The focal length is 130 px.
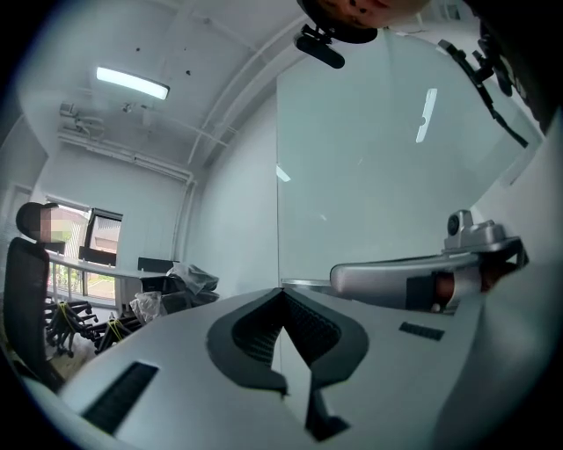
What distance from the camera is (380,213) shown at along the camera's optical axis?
23.8 centimetres

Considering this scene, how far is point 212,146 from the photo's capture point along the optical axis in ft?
7.919

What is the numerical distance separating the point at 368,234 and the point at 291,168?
0.301 metres

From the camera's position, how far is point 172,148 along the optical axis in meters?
2.329

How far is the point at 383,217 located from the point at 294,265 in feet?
0.782

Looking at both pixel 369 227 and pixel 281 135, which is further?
pixel 281 135

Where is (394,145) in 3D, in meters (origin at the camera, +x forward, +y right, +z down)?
(0.231, 0.265, -0.189)

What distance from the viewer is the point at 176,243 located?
7.681 ft

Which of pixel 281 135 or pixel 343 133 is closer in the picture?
pixel 343 133

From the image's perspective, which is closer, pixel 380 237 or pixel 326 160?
pixel 380 237

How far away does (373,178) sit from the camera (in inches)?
10.10

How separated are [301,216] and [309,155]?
0.198 meters

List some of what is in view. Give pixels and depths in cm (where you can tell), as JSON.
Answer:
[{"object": "ceiling light", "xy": [131, 82]}, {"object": "door", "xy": [369, 175], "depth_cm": 26.2}]

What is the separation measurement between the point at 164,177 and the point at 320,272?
141.24 inches

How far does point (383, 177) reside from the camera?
243mm

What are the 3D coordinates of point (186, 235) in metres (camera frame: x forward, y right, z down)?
(2.509, -2.087, 0.239)

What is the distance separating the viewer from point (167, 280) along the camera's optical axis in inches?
35.90

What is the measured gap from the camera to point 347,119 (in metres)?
0.318
